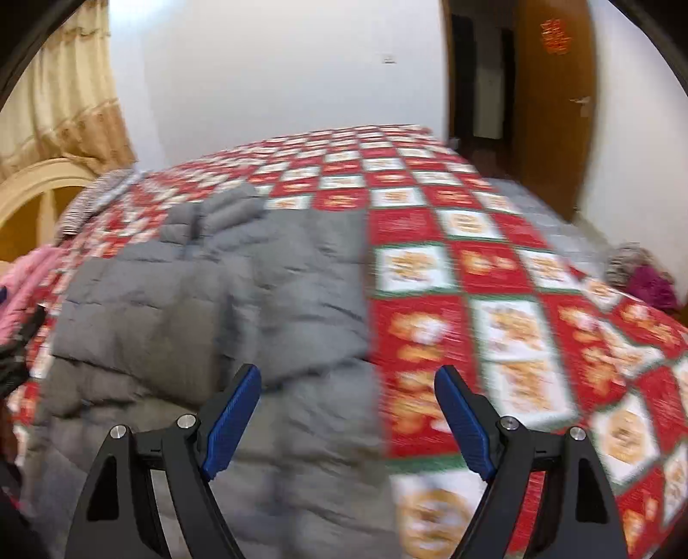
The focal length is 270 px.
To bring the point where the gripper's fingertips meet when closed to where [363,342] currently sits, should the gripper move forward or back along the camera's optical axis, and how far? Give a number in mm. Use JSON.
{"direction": "forward", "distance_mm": 58}

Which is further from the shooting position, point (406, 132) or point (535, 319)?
point (406, 132)

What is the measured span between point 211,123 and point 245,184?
1.99 m

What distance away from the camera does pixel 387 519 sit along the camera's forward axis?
10.9cm

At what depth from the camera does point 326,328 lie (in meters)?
0.20

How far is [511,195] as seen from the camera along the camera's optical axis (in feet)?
5.95

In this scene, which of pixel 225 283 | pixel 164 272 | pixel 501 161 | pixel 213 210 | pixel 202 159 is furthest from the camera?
pixel 501 161

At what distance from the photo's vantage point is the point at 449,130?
5.682 ft

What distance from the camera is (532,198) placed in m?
1.78

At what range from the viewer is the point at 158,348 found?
0.617 feet

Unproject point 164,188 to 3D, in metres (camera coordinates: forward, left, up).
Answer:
(0.725, 0.650, 0.386)

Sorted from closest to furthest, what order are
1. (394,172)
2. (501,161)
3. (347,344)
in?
(347,344) < (394,172) < (501,161)

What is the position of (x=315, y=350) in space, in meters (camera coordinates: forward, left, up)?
(0.183, 0.022, -0.038)

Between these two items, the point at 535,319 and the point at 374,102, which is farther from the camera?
the point at 374,102

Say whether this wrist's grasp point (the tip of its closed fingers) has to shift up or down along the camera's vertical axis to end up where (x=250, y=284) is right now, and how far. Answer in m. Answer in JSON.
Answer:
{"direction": "up", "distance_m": 0.049}

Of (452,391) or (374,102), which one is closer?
(452,391)

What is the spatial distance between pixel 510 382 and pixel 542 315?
96 mm

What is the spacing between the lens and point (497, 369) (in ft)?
0.61

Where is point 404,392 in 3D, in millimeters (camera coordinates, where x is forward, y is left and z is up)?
(185, -43, -71)

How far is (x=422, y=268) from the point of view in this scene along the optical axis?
283 mm

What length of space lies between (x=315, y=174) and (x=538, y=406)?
573mm

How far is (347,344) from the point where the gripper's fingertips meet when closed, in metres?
0.06

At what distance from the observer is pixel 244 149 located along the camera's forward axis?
957 millimetres

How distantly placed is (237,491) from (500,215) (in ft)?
1.55

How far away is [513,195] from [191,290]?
239.2 cm

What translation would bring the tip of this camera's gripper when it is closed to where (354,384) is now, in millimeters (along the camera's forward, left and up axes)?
(34, -4, -20)

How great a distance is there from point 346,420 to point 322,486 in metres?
0.04
